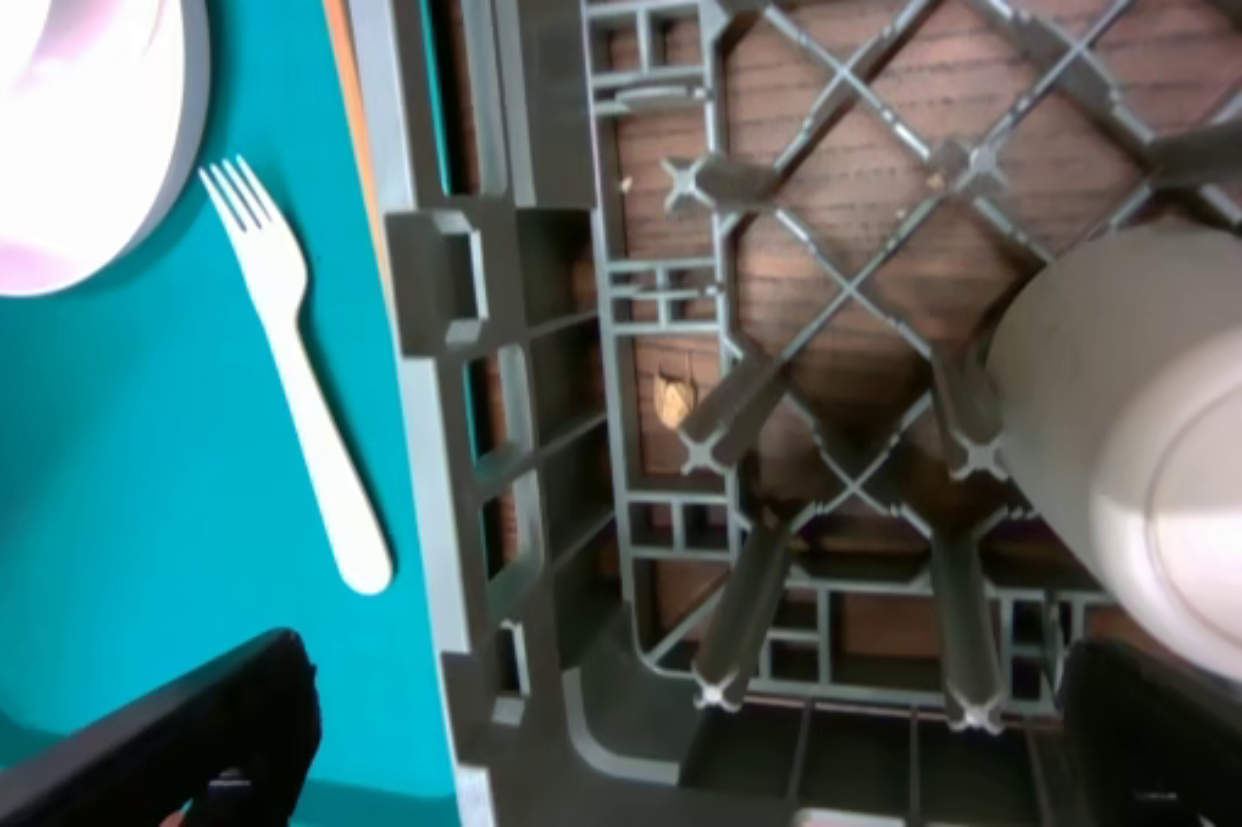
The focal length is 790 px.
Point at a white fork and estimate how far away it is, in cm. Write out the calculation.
Location: (259, 230)
Edge pixels: (233, 164), (383, 590)
Size in pixels = sqrt((383 - 233)^2 + (590 - 164)^2) = 452 px
Actual size ≈ 16.0 cm
Distance = focal length * actual size / size in pixels = 790 * 16.0 / 452 = 28.0 cm
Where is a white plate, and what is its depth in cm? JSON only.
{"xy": [47, 189], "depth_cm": 29.5}
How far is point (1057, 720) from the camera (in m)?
0.23
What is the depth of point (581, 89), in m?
0.22
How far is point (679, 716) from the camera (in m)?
0.24
